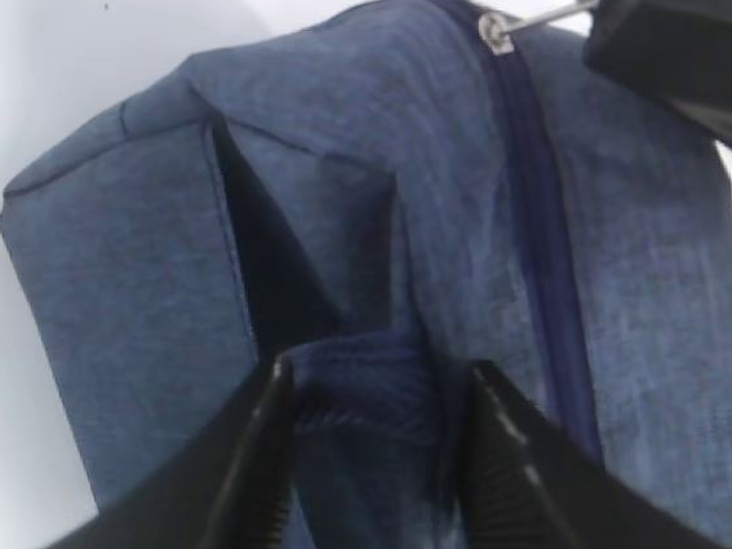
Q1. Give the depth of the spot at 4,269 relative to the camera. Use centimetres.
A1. The camera is 23.7 centimetres from the spot at 4,269.

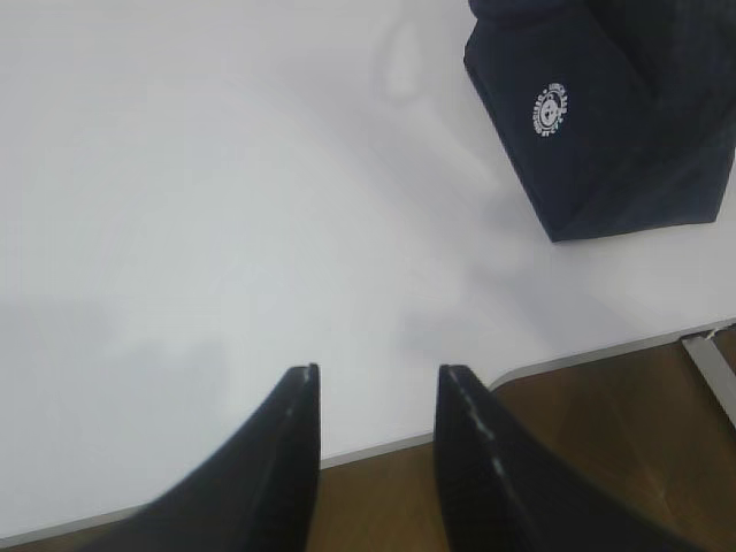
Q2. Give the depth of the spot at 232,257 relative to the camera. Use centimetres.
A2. The camera is 40.8 centimetres from the spot at 232,257.

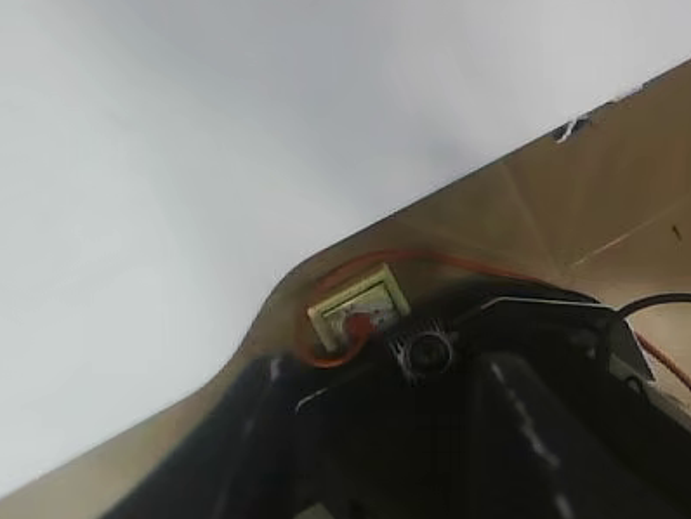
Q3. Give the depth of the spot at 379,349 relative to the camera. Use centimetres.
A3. The camera is 121.5 centimetres from the spot at 379,349.

